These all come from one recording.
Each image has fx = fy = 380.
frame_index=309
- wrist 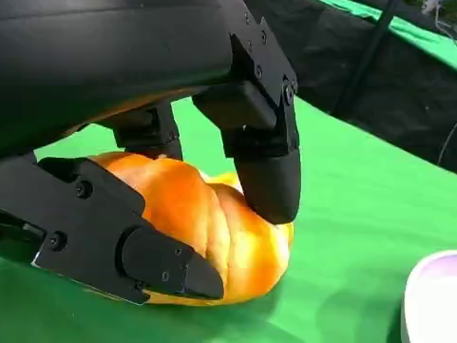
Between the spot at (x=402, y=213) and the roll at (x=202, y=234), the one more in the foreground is the roll at (x=202, y=234).
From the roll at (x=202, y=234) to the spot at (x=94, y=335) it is 5.7 centimeters.
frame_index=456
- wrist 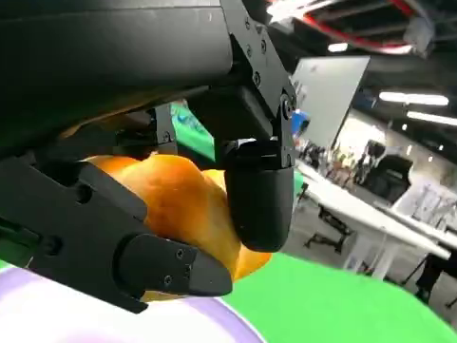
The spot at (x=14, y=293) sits 23.6 centimeters from the camera.
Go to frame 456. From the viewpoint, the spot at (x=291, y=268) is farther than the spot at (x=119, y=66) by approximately 49.1 centimeters.
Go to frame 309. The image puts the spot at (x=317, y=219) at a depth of 25.4 centimeters.
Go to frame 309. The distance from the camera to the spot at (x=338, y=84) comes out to 85.5 centimeters.
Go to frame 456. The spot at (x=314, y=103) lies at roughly 150.0 centimeters from the camera.
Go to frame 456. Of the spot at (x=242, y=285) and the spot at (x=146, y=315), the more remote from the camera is the spot at (x=242, y=285).
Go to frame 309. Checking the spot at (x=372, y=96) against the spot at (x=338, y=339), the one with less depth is the spot at (x=338, y=339).
